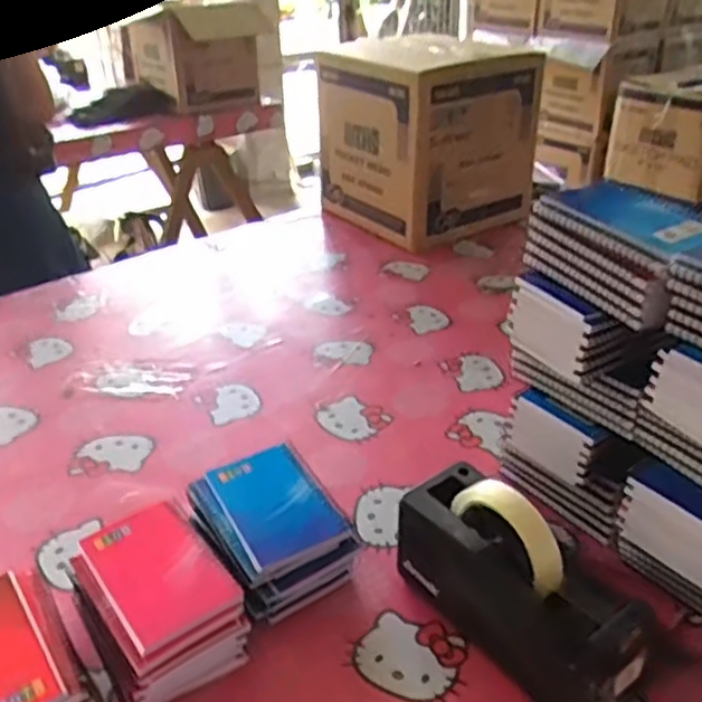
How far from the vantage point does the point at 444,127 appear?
3.790 ft

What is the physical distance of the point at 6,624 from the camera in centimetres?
53.0

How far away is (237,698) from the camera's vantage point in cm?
53.9

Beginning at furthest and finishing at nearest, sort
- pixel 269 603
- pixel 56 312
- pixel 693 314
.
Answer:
pixel 56 312 → pixel 269 603 → pixel 693 314

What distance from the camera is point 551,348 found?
23.76 inches

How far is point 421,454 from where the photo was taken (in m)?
0.775

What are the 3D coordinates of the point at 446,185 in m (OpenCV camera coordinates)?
(0.161, -0.280, 1.223)

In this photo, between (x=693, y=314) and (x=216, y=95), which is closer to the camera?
(x=693, y=314)

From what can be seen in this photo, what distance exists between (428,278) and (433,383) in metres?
0.307

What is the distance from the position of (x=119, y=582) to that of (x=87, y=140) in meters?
1.701

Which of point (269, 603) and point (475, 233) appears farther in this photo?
point (475, 233)

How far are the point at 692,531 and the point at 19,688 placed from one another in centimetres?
48.6

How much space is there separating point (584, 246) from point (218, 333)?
56.6cm

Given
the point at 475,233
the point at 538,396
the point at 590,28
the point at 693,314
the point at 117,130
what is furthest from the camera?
the point at 590,28

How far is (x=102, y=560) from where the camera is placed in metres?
0.572

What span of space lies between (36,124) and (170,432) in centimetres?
119.5

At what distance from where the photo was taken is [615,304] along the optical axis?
0.558 metres

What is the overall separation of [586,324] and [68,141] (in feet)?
5.871

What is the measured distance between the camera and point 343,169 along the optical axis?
51.86 inches

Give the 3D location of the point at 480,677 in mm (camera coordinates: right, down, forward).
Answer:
(97, 246, 547)

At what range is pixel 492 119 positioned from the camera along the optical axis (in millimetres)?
1206

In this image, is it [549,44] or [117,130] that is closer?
[117,130]

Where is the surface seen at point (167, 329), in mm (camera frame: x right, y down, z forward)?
(-261, -31, 1031)
